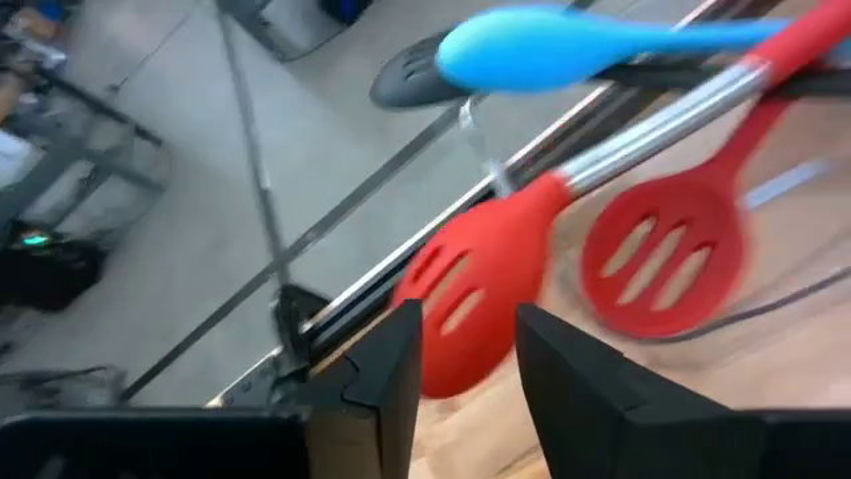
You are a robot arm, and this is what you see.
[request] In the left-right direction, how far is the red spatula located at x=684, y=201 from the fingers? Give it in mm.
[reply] right 99 millimeters
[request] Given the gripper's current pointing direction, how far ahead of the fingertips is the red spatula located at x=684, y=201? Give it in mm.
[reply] 83 millimeters
